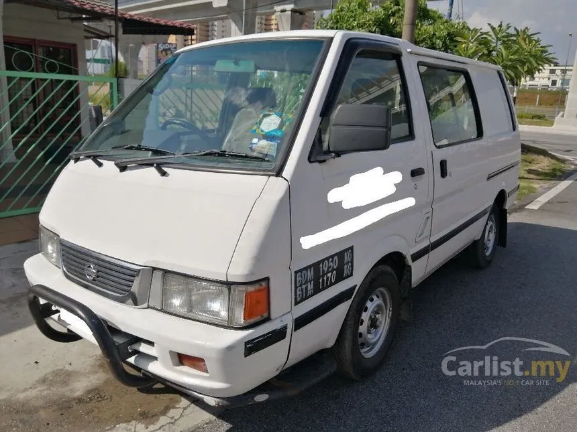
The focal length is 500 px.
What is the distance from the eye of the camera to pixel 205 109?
130 inches

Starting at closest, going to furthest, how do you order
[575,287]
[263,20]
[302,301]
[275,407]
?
[302,301] → [275,407] → [575,287] → [263,20]

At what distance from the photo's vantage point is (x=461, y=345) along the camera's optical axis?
152 inches

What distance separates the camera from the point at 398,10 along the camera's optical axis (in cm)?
1221

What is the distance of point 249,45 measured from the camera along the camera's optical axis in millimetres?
3199

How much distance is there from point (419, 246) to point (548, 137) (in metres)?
23.9

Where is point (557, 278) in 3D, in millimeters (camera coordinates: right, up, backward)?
(2872, -674, -5332)

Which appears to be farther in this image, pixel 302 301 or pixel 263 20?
pixel 263 20

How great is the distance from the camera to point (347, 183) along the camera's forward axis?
2.74 m

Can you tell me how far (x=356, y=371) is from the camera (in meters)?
3.12

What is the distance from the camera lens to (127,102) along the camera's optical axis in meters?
3.49

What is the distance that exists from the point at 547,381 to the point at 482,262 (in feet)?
6.78

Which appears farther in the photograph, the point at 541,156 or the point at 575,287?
the point at 541,156

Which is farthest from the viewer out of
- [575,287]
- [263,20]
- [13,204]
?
[263,20]

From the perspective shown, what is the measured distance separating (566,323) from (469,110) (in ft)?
6.70

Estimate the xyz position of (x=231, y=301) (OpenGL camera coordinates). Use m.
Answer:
(-0.25, -0.37, -2.18)

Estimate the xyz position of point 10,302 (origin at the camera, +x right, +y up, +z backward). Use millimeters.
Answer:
(-2350, -731, -4215)

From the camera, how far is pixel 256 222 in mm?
2221

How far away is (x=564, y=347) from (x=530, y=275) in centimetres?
165

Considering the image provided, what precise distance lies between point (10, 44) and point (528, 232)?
36.9 feet

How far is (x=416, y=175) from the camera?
3.37m

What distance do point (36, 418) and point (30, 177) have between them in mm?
6286

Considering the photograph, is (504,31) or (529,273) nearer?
(529,273)
